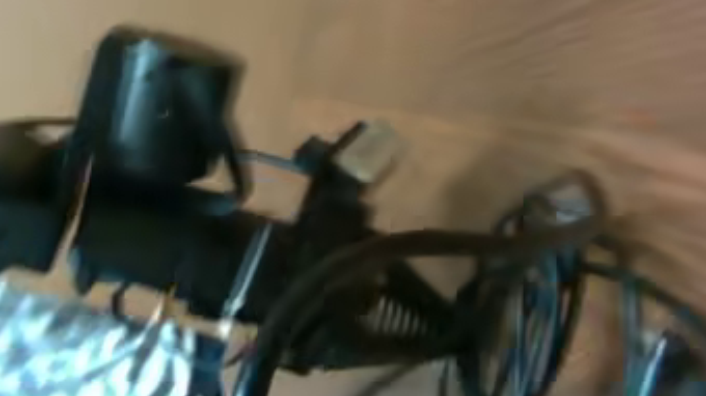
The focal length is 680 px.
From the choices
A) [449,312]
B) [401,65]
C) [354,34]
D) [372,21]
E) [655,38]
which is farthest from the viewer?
[354,34]

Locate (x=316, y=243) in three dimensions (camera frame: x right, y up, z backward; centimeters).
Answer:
(-1.8, -2.1, -31.7)

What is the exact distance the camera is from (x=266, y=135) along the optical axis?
1.001 metres

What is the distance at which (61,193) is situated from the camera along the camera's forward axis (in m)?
0.292

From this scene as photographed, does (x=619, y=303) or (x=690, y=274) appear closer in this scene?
(x=690, y=274)

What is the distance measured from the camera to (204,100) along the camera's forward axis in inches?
11.38

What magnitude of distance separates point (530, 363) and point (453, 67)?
0.795 ft

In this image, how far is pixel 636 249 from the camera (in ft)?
0.930

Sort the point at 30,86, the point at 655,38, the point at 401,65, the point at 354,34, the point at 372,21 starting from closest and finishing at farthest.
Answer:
the point at 655,38 → the point at 401,65 → the point at 372,21 → the point at 354,34 → the point at 30,86

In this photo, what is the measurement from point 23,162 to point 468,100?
0.913 feet

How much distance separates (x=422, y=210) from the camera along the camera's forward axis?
1.552 feet

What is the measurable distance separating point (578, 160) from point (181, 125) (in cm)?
18.4

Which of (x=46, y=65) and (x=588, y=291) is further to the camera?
(x=46, y=65)

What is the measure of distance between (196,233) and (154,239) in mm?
20

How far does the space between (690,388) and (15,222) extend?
0.881 ft

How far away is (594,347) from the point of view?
28.9cm

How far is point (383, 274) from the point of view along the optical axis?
343 millimetres

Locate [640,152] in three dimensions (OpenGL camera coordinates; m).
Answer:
(0.116, 0.019, -0.296)

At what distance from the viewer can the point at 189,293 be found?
31.6 centimetres

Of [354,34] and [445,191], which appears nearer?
[445,191]

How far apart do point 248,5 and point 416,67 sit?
490 millimetres

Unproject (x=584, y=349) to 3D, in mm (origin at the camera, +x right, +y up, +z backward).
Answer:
(93, -62, -295)

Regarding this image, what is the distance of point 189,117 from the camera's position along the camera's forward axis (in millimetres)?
290
